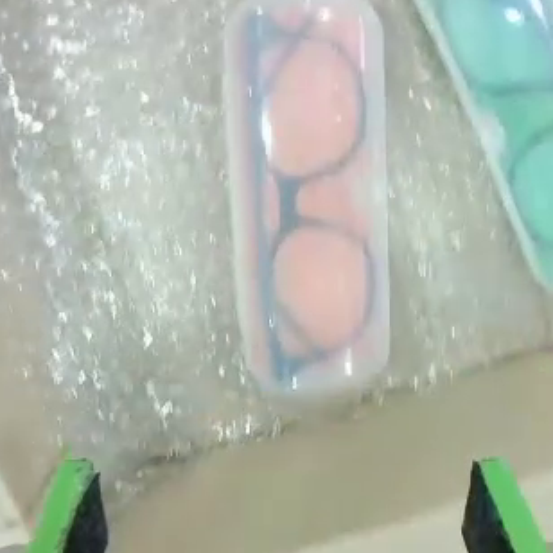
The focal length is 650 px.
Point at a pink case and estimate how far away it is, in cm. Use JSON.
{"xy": [307, 193], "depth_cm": 27.0}
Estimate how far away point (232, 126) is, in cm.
25.9
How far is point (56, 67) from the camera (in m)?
0.244
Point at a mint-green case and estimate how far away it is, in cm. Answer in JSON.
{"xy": [537, 110], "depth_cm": 24.3}
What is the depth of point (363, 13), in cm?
24.8
